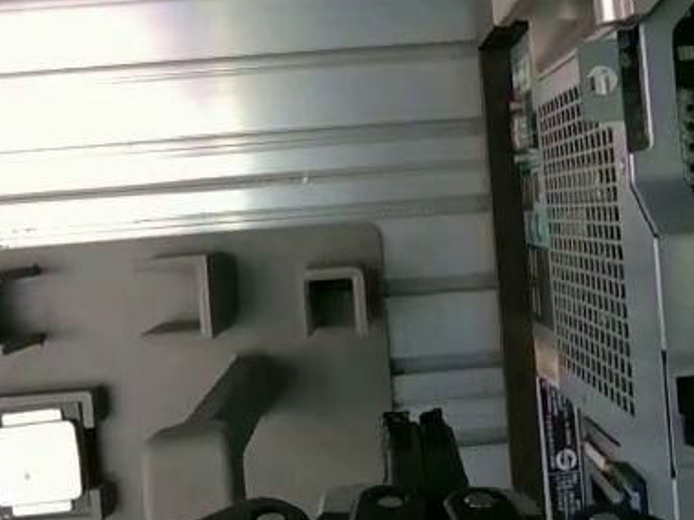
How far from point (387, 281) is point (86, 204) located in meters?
0.157

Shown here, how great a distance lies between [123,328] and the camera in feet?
1.202

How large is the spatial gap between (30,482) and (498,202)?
0.858ft

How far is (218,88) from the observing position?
0.364 metres

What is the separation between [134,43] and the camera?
0.363 metres

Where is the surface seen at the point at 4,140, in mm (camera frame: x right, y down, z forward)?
(-174, -61, 368)

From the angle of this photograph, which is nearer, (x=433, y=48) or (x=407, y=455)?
(x=407, y=455)

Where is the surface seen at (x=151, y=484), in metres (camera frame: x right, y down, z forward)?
(-0.060, 0.068, 0.229)

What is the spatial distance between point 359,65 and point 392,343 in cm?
14.1

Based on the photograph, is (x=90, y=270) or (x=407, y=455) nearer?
(x=407, y=455)

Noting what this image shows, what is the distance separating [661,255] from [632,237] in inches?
0.69

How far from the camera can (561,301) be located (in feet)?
0.976

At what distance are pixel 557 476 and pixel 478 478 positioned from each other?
0.131 ft

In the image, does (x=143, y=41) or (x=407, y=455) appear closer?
(x=407, y=455)

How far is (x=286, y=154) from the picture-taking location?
0.365 m

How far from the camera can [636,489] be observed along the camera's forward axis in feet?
0.738

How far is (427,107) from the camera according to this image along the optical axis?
0.362m

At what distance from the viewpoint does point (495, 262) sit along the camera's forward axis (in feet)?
1.198

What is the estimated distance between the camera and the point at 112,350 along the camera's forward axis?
36.7cm

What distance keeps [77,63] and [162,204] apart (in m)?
0.084

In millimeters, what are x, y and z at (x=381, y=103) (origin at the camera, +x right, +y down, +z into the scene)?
(18, -79, 362)
